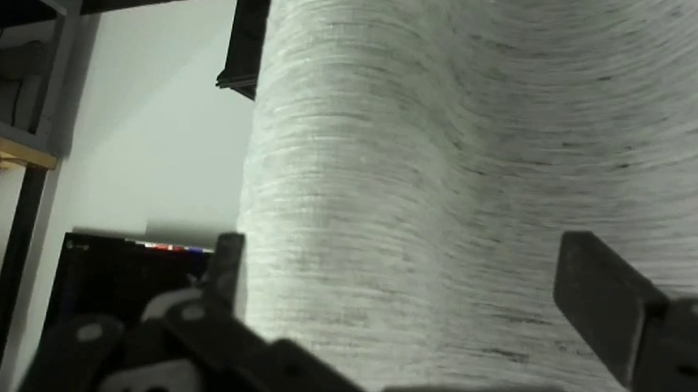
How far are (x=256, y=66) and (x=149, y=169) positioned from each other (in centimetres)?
82.8

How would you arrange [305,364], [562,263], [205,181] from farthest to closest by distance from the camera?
1. [205,181]
2. [562,263]
3. [305,364]

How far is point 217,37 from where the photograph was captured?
2.016 metres

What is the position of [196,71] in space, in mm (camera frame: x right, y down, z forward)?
(-534, -434, 2027)

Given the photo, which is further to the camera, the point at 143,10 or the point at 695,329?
the point at 143,10

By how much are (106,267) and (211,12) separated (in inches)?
38.46

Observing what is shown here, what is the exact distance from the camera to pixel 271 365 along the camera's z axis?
3.68 inches

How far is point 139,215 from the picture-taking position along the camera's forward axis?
6.655 feet

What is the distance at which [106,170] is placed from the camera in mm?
2112

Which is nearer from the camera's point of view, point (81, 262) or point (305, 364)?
point (305, 364)

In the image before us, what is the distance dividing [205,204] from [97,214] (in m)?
0.480

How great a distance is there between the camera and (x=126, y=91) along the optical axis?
2.135m

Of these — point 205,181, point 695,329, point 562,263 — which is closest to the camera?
point 695,329

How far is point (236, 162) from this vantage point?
1910mm

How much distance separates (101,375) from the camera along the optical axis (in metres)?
0.097

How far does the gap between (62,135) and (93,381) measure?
239.7cm

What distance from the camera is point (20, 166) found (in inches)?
85.56

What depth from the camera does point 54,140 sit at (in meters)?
2.225

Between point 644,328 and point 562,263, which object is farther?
point 562,263

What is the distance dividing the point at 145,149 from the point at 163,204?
227 millimetres

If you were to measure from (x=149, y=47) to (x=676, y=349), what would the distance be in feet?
7.359

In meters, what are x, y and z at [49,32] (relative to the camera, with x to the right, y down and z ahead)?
(-1.206, -0.661, 2.272)

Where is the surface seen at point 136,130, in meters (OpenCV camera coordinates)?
(-0.768, -0.238, 2.087)
